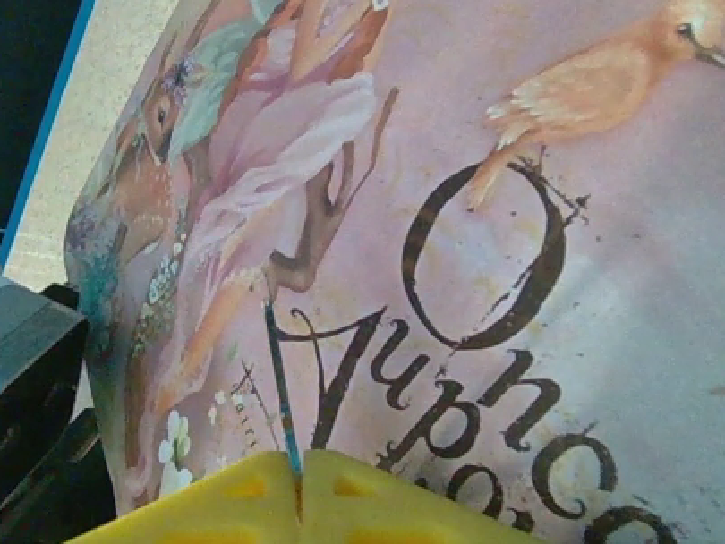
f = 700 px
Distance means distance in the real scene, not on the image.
How much distance lies between the spot at pixel (478, 405) and the spot at pixel (54, 496), point to point? -> 15.2 cm
How much distance lies between the spot at pixel (337, 408) and the spot at pixel (251, 339), point to point? -> 3.0 cm
How much distance lies between the spot at pixel (326, 59) and the spot at pixel (178, 51), point to point? -> 7.0 cm
Taking the spot at pixel (337, 408) as the closer one, how much farther is the spot at pixel (178, 51)? -> 7.0 cm
Are the camera and the spot at pixel (326, 59) more than 8 cm apart? -> yes
How far is the spot at pixel (251, 339) from where the picture was taken? -> 13.8 cm
